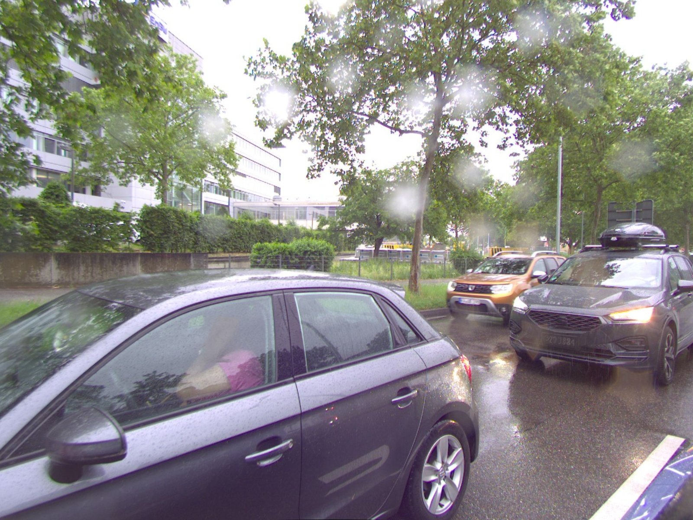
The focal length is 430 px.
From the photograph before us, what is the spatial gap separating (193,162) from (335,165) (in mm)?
16216

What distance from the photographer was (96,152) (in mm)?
28323

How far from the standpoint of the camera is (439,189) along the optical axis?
15896 millimetres

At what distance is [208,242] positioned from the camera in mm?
21319

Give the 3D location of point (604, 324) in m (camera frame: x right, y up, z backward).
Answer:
(3.01, -0.72, -5.12)

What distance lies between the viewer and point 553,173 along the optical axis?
2348cm

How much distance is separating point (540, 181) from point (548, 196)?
5.59 feet

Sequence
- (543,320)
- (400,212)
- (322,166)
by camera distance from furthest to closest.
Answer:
(400,212) > (322,166) > (543,320)

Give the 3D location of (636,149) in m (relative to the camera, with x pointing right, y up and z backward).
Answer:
(16.03, 5.90, -24.24)

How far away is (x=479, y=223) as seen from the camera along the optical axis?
172ft

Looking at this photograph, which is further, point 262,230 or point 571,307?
point 262,230

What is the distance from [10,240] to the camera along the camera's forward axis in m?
14.2

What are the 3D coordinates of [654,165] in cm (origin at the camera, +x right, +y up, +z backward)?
(1532, 454, -2187)

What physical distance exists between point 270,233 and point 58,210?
14289 millimetres

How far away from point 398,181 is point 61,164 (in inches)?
1565

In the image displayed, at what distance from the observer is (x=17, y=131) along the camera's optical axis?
759cm

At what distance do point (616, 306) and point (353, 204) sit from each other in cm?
2874

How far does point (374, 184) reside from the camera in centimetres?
3289

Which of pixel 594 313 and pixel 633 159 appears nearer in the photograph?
pixel 594 313

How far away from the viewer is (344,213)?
1396 inches

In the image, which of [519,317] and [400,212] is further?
[400,212]

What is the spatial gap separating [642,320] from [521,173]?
71.8 ft

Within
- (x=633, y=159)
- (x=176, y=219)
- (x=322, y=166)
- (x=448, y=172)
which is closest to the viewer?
(x=322, y=166)
